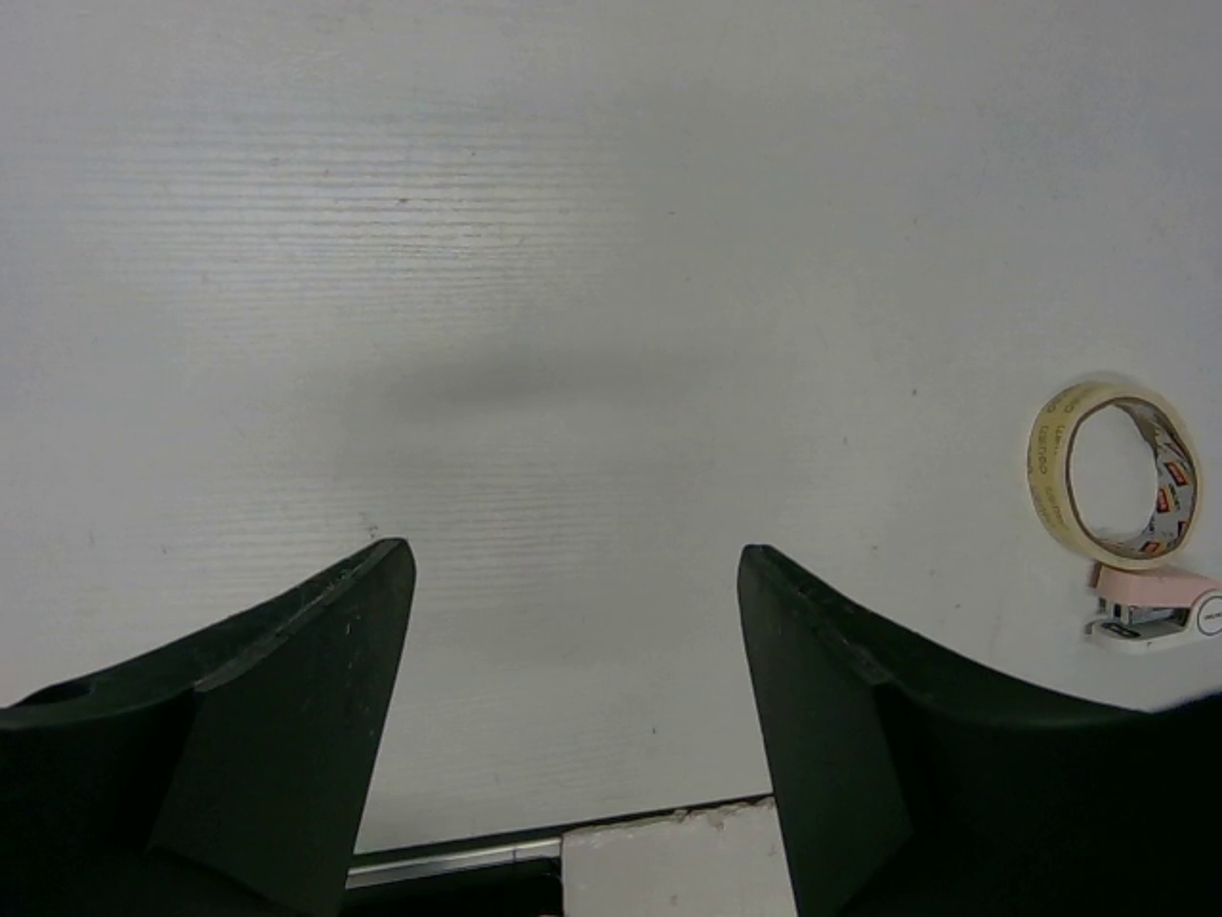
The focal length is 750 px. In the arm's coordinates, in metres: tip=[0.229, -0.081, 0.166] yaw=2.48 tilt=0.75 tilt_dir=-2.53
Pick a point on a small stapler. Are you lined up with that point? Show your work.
Small stapler: at (1169, 606)
Going straight down, the gripper lands at: (490, 448)
Offset right in the image ≈ 0.325 m
Offset up in the image ≈ -0.087 m
Image right, in the arm's axes = (cos(yaw), sin(yaw)) = (cos(2.48), sin(2.48)) = (-0.789, 0.614)
Image up, in the arm's axes = (-sin(yaw), cos(yaw)) = (-0.614, -0.789)
Move = offset right × image right + offset up × image up = 0.325 × (-0.789, 0.614) + (-0.087) × (-0.614, -0.789) = (-0.203, 0.268) m
Target = tip + move = (0.229, -0.081) + (-0.203, 0.268) = (0.026, 0.187) m
Length of the move = √((-0.203)² + 0.268²) = 0.336 m
Lined up (within 0.02 m)? 0.336 ≥ 0.02, so no
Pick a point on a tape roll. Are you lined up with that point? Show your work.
Tape roll: at (1148, 549)
Going straight down, the gripper lands at: (490, 448)
Offset right in the image ≈ 0.323 m
Offset up in the image ≈ -0.060 m
Image right, in the arm's axes = (cos(yaw), sin(yaw)) = (cos(2.48), sin(2.48)) = (-0.789, 0.614)
Image up, in the arm's axes = (-sin(yaw), cos(yaw)) = (-0.614, -0.789)
Move = offset right × image right + offset up × image up = 0.323 × (-0.789, 0.614) + (-0.060) × (-0.614, -0.789) = (-0.218, 0.246) m
Target = tip + move = (0.229, -0.081) + (-0.218, 0.246) = (0.011, 0.165) m
Length of the move = √((-0.218)² + 0.246²) = 0.329 m
Lined up (within 0.02 m)? 0.329 ≥ 0.02, so no
